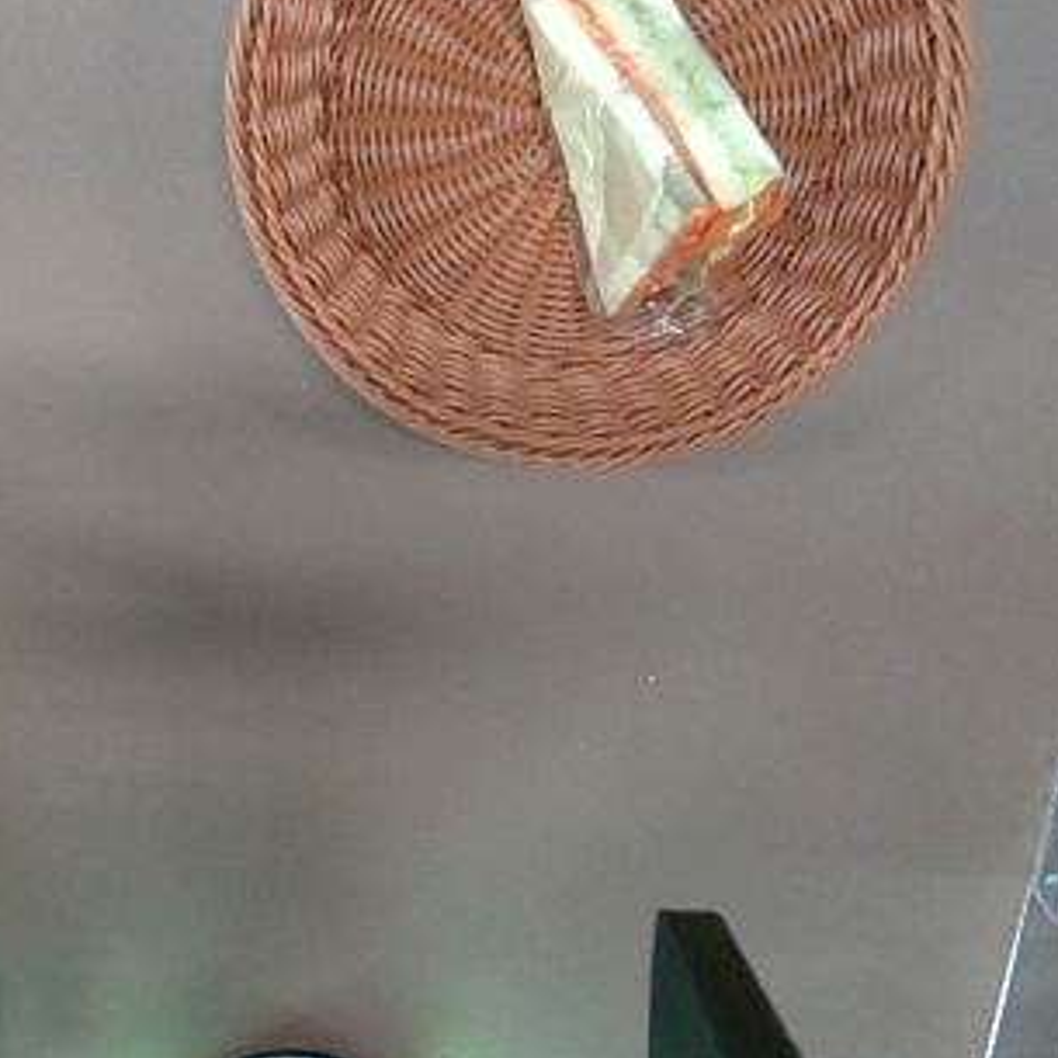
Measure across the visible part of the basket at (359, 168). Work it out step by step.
Physical span ≈ 29.2 cm
Opposite edges: (227, 84), (969, 84)
Span in the image = 969 - 227 = 742 px
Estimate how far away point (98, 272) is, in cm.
62.1
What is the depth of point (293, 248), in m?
0.568
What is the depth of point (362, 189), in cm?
59.3
